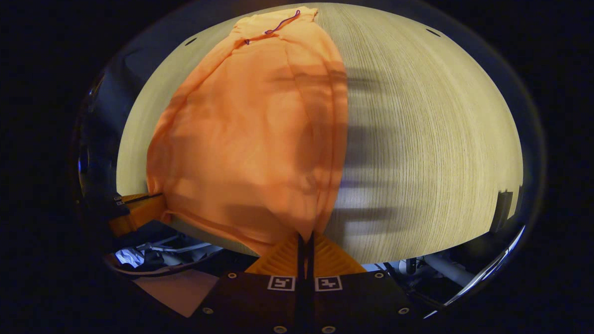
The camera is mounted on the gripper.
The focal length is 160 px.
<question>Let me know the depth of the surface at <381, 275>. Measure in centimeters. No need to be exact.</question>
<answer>6cm</answer>
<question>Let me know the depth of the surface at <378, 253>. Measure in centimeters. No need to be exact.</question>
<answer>13cm</answer>
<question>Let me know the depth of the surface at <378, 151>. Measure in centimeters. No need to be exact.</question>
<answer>15cm</answer>
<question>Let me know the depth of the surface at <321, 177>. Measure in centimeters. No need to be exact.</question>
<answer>14cm</answer>
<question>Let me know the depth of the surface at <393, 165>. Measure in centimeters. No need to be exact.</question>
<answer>14cm</answer>
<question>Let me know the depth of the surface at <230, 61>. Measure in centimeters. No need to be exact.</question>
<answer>19cm</answer>
